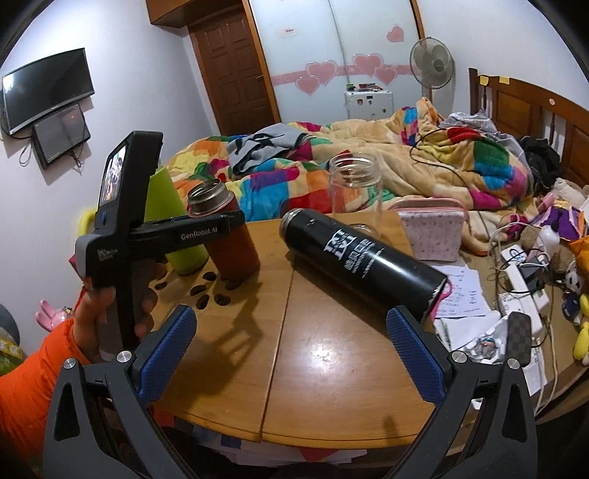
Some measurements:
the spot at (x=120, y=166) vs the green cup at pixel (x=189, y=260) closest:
The spot at (x=120, y=166)
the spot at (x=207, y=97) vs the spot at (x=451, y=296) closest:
The spot at (x=451, y=296)
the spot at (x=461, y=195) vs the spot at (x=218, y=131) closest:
The spot at (x=461, y=195)
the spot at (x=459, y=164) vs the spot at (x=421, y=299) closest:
The spot at (x=421, y=299)
